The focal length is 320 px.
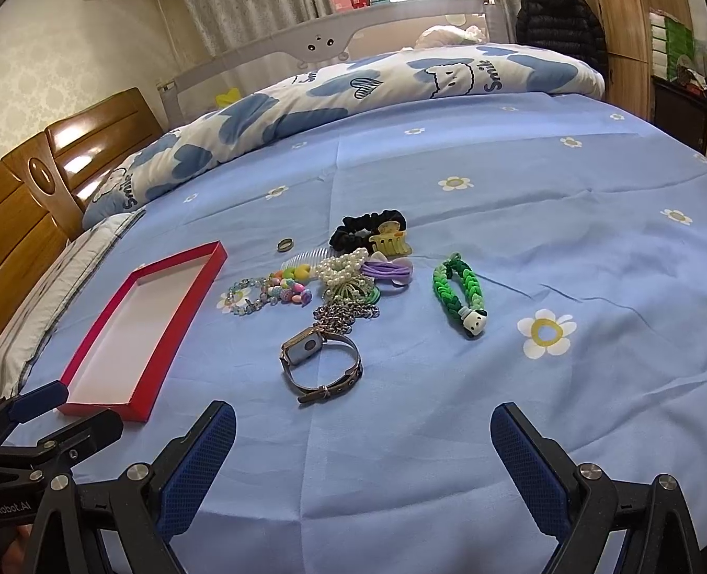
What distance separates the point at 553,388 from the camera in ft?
0.565

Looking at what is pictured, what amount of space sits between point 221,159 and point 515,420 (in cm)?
109.1

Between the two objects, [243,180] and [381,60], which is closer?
[243,180]

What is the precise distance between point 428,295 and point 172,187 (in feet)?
3.334

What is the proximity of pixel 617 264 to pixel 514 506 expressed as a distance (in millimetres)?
250

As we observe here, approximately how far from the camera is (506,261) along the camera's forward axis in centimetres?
28.9

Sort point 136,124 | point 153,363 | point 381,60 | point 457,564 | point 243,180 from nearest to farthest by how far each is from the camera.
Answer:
point 457,564 < point 153,363 < point 243,180 < point 381,60 < point 136,124

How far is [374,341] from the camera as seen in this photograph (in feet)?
0.852

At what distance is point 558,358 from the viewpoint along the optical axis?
0.610ft

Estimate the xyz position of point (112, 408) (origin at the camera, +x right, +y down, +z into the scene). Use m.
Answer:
(-0.242, 0.114, 0.238)

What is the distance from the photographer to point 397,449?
177 mm

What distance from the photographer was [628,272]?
0.737 feet

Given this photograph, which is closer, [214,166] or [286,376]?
[286,376]

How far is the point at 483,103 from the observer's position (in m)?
0.788

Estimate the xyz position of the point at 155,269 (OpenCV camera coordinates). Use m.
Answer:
(-0.346, -0.037, 0.487)

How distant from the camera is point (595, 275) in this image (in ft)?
0.774

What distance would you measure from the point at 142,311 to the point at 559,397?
1.721 ft

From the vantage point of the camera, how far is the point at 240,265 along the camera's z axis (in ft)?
1.408

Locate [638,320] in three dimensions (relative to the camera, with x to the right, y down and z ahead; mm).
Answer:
(226, 21, 180)

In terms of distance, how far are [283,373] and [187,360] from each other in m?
0.127

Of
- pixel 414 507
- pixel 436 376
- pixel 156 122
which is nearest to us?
pixel 414 507

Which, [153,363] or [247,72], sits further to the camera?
[247,72]

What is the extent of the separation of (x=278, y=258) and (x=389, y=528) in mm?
344
